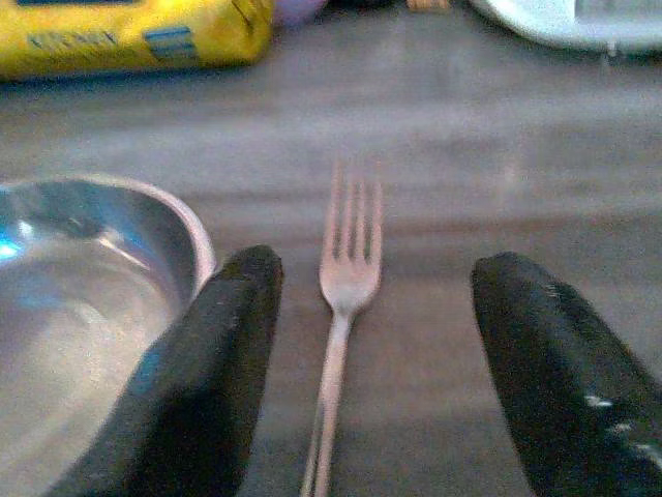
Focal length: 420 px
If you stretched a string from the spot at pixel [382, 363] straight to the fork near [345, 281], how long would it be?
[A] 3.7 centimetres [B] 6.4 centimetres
A
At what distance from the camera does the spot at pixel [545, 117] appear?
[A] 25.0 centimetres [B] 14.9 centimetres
A
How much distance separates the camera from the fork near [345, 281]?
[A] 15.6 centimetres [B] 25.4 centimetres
A
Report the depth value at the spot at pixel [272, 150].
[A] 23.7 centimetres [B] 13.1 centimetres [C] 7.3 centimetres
A
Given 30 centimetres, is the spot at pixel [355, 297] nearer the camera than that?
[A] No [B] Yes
B
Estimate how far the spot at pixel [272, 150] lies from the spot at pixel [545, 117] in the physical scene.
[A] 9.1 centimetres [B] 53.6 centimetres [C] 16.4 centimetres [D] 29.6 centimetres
C
